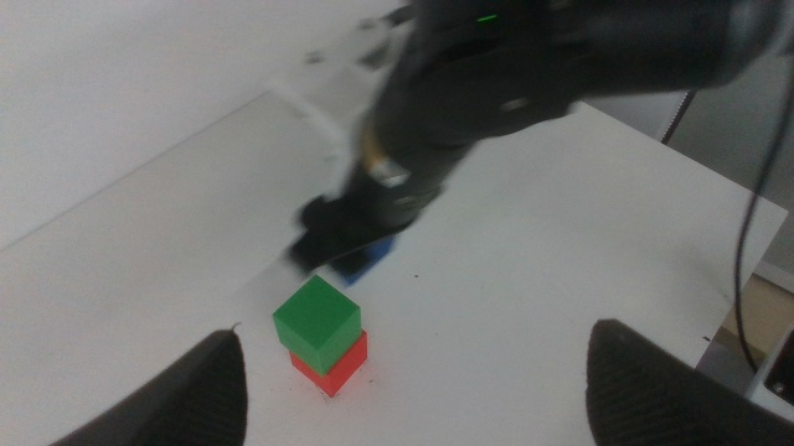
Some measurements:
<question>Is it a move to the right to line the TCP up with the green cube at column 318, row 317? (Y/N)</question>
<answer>N</answer>
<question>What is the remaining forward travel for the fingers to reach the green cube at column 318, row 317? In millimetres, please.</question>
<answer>Around 286 mm</answer>
